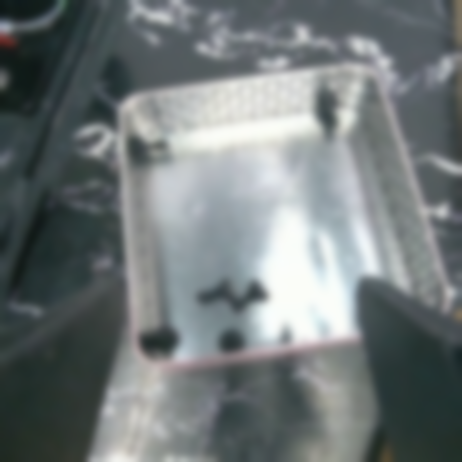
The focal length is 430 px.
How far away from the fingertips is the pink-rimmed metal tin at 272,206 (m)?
0.154
